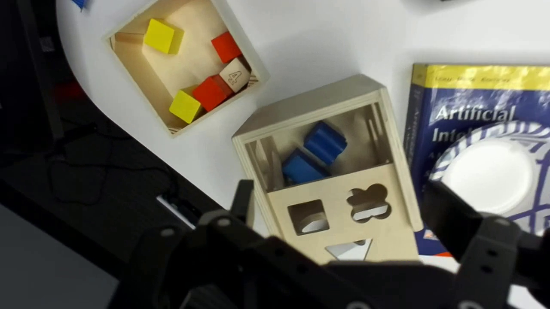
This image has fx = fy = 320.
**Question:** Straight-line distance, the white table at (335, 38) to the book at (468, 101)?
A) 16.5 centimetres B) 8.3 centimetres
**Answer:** A)

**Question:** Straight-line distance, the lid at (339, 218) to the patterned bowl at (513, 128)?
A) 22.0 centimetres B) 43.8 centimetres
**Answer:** A)

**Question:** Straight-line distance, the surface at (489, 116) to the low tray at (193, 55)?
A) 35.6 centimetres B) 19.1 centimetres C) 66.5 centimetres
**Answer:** A)

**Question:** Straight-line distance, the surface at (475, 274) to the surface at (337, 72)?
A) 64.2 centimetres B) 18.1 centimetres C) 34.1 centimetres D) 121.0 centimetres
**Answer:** C)

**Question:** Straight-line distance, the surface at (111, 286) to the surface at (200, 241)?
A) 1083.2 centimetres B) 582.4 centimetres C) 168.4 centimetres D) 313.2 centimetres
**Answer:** C)

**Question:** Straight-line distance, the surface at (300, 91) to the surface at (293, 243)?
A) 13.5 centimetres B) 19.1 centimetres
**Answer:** B)

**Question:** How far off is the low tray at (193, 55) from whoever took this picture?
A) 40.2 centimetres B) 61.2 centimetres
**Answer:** A)

